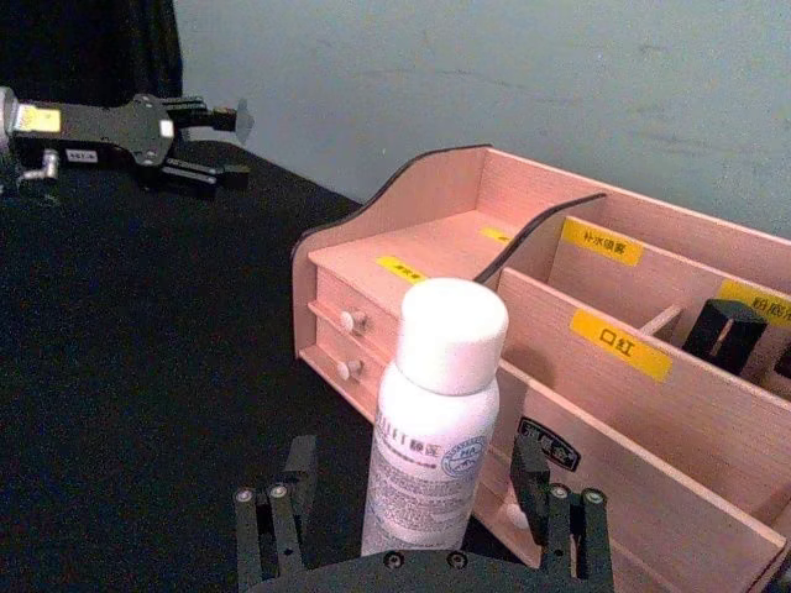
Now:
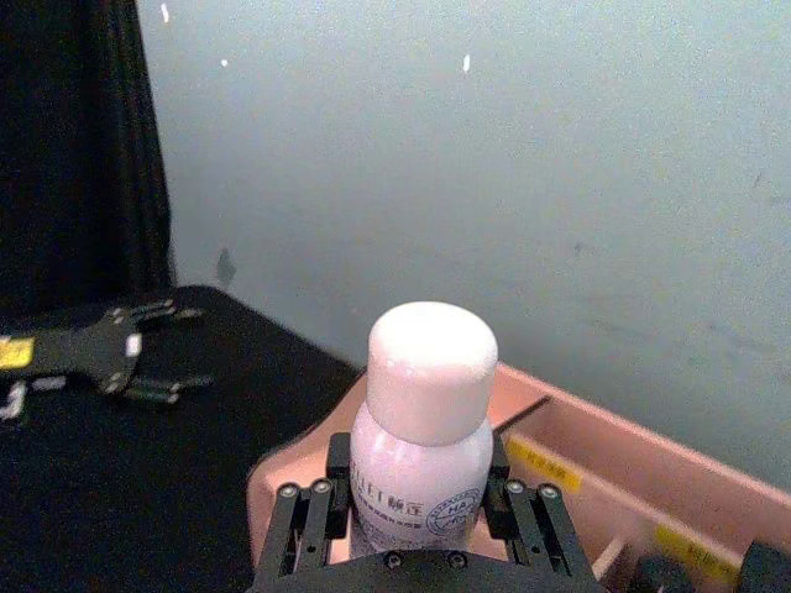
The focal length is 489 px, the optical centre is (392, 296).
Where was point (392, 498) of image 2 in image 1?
moved
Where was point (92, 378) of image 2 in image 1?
[127, 151]
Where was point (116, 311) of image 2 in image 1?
[144, 99]
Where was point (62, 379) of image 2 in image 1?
[93, 155]
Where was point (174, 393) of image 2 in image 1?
[212, 176]
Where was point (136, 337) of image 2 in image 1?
[169, 123]
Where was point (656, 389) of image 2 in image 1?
[710, 203]
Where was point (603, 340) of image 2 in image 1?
[658, 153]
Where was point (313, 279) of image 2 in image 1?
[338, 123]
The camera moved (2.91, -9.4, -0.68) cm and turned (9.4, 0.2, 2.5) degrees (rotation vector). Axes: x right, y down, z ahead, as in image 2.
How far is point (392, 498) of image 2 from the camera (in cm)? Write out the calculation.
Same point in image 1: it moved, so can't triangulate
Estimated depth ≈ 12.3 cm
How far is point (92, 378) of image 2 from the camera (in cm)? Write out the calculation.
Same point in image 1: (127, 151)
Lens distortion: small
Corrected for the turn = (127, 151) rotated by (-9.4, -0.2, -2.5) degrees = (129, 246)
Disparity in y = 246 - 378 = -132 px
Pixels from centre = 246 - 296 = -50 px
Depth = (focal length * move down - pixels from centre * move ahead) / disparity = (489 * (-9.4) - (-50) * (-0.68)) / (-132) = (-4596.6 - 34) / (-132) = -4630.6 / (-132) = 35.1 cm
